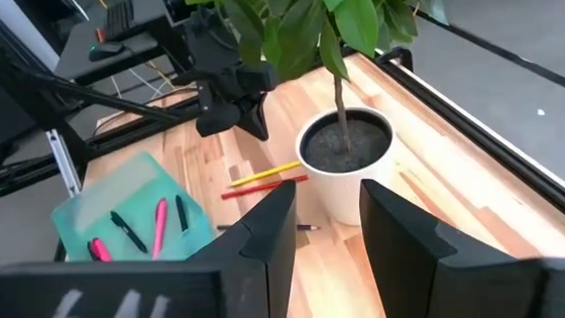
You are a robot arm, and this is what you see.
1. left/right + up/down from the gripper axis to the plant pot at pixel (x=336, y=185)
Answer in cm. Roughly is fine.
right by 3, down by 14
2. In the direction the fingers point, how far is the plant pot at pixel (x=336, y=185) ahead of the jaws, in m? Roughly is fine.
0.26
